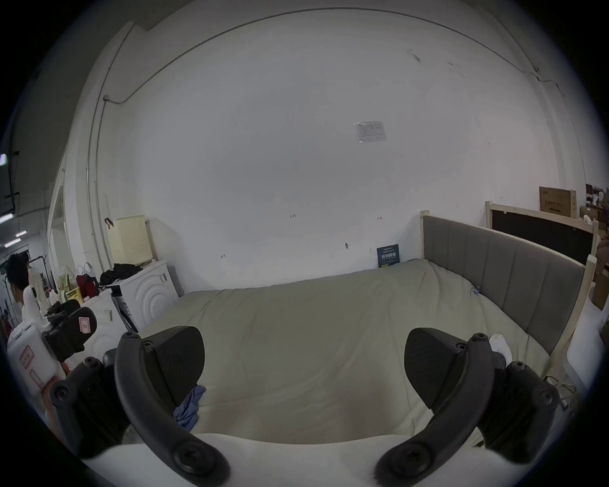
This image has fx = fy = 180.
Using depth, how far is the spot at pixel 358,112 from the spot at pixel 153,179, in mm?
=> Roughly 1936 millimetres.
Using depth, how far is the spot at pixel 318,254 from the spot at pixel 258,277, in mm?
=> Roughly 513 millimetres.
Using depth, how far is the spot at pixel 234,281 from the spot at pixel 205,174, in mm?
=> Roughly 920 millimetres.
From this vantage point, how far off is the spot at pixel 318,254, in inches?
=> Roughly 51.7 inches.
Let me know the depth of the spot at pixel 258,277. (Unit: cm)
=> Roughly 139.7 centimetres.
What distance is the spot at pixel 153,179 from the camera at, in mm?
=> Roughly 1299 millimetres.
